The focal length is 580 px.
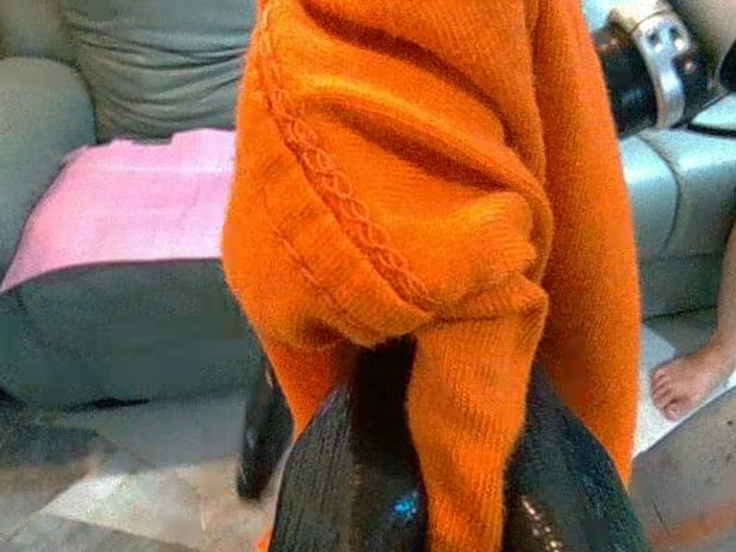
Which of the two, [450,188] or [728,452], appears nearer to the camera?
[450,188]

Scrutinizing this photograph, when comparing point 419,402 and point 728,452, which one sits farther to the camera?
point 728,452

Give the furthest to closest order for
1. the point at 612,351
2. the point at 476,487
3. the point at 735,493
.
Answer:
the point at 735,493 → the point at 612,351 → the point at 476,487

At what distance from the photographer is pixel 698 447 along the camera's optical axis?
0.333 m

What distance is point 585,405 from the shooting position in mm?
99

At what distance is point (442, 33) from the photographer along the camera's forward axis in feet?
0.199

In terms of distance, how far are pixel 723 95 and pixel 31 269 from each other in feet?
2.882

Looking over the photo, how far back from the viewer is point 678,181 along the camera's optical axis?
0.991 m

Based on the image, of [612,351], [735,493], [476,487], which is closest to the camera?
[476,487]

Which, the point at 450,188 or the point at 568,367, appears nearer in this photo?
the point at 450,188

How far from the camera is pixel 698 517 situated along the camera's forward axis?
330 mm

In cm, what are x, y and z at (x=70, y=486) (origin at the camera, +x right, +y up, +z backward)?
(-54.0, -38.1, -103.3)

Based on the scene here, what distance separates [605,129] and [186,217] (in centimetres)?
87.6

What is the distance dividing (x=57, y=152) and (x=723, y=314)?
132.7cm

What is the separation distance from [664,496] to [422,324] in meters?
0.370

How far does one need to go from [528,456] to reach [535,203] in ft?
0.091

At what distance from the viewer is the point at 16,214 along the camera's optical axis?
2.939ft

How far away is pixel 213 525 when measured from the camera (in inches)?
37.73

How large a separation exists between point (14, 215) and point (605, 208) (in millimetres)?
996

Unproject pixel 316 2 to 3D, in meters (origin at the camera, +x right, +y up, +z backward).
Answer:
(-0.006, 0.031, -0.065)

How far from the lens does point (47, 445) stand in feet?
3.628

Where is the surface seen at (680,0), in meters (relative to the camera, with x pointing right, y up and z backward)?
(0.150, 0.133, -0.272)

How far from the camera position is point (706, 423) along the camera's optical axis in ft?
1.095
